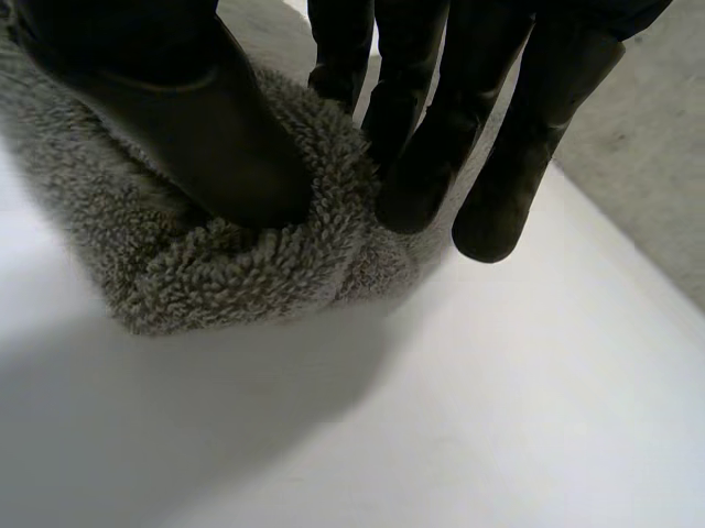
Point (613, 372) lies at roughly 26.5 centimetres from the camera.
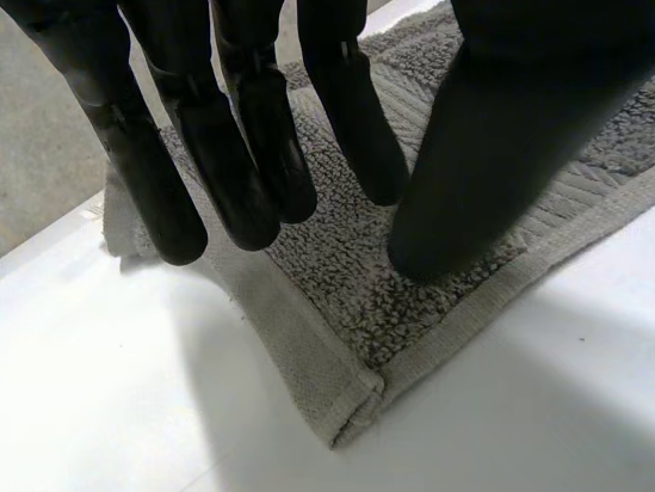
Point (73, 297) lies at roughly 28.2 centimetres from the camera.
